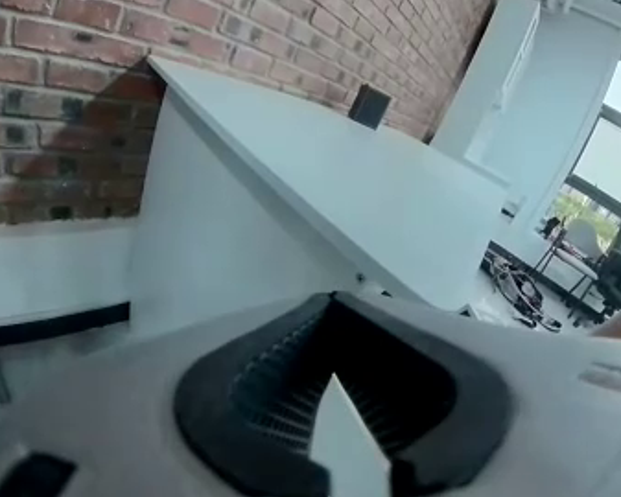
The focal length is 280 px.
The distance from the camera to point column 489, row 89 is 1.3 meters.
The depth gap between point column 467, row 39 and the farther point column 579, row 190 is 1.0 meters.
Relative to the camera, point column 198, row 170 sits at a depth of 0.4 meters.
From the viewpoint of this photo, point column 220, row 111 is 0.3 meters away.
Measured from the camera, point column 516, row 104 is 2.1 meters away.
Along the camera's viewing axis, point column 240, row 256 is 0.3 meters out.
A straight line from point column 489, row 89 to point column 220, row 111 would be 1.8 meters long.
